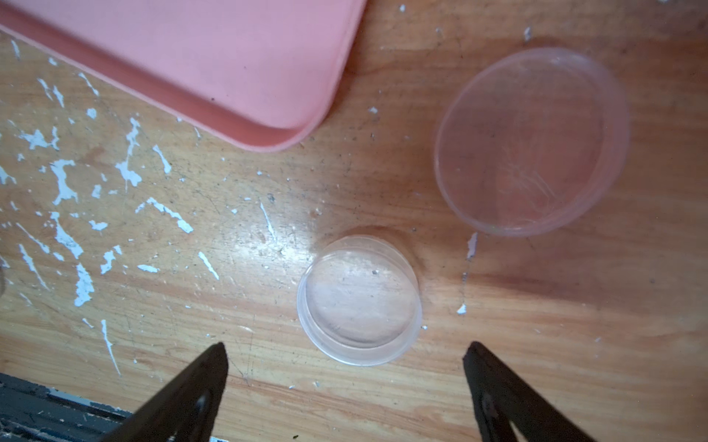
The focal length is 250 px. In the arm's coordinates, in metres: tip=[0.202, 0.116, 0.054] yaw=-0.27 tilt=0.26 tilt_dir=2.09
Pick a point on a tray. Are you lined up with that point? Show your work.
Tray: pixel (239, 65)
Where the gripper would land: (363, 292)
Gap right in the picture ~ -0.058 m
Gap up in the picture ~ 0.105 m
Picture right, in the arm's axes = (cos(yaw), sin(yaw)) = (cos(-0.27), sin(-0.27)) = (0.964, -0.267)
Picture up, in the arm's axes = (-sin(yaw), cos(yaw)) = (0.267, 0.964)
Move = gap right * picture right + gap up * picture up = -0.058 * (0.964, -0.267) + 0.105 * (0.267, 0.964) = (-0.028, 0.117) m
Goal = tip + move = (0.202, 0.116) + (-0.028, 0.117) = (0.174, 0.233) m
Length of the move = sqrt((-0.028)**2 + 0.117**2) = 0.120 m
Lined up (within 0.02 m)? 0.120 >= 0.02, so no
